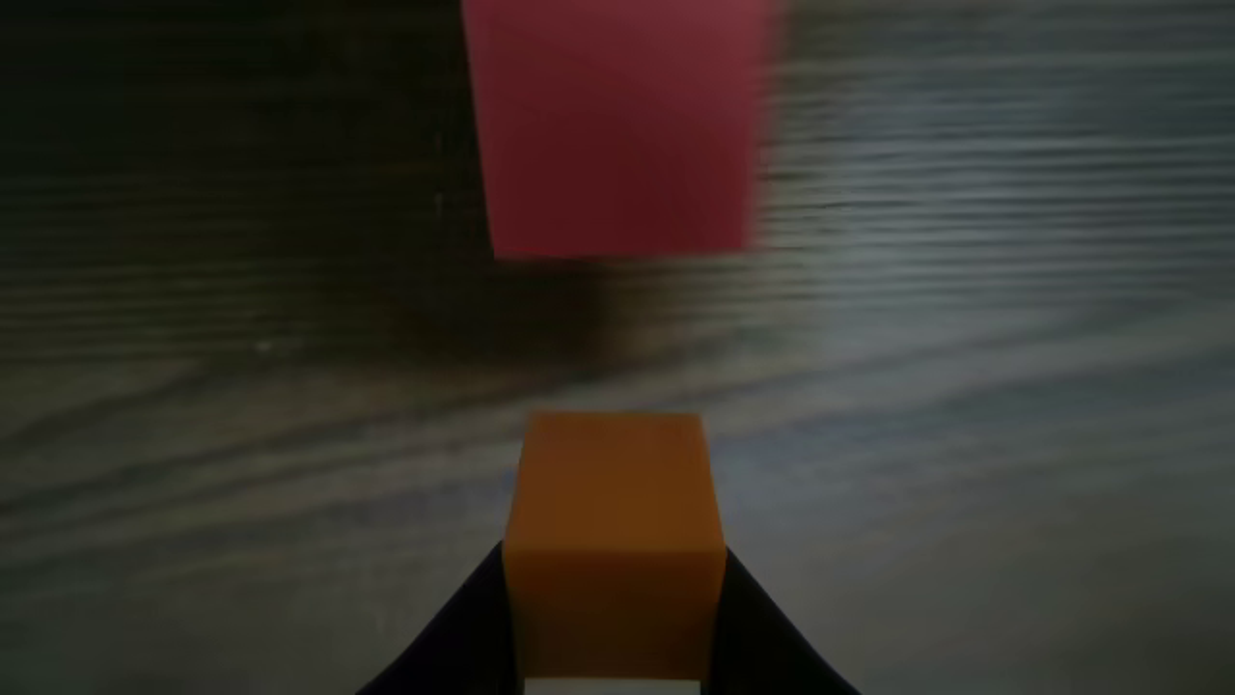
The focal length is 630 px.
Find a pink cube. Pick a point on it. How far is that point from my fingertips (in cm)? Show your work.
Where the fingertips would meet: pixel (605, 580), depth ≈ 9.6 cm
Pink cube: pixel (618, 124), depth ≈ 5.6 cm
Ahead = object depth − fingertip depth = 5.6 − 9.6 = -4.0 cm
Right of the fingertips ≈ 0.1 cm
Down from the fingertips ≈ -5.6 cm
Straight-line distance = √(ahead² + right² + down²) = √((-4.0)² + 0.1² + (-5.6)²) = 6.9 cm
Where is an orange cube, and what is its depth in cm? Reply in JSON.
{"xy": [614, 510], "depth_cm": 8.3}
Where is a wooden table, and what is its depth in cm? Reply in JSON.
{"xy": [1004, 389], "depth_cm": 13.1}
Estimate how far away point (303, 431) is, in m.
0.136
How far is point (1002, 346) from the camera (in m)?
0.126
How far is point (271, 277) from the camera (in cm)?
12.0
